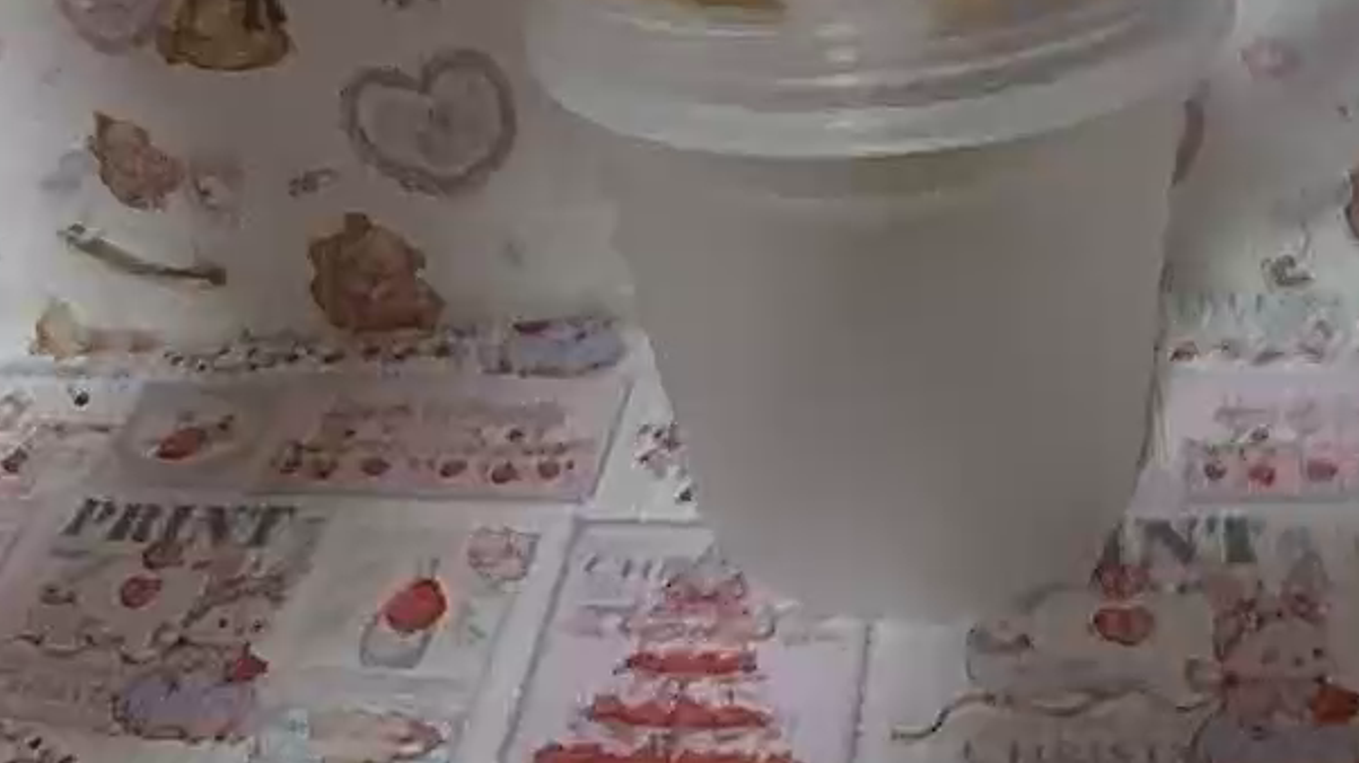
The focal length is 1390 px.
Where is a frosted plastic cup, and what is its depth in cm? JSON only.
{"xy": [881, 202], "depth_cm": 16.1}
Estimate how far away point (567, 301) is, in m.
0.286
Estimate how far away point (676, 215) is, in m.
0.174
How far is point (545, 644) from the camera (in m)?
0.217
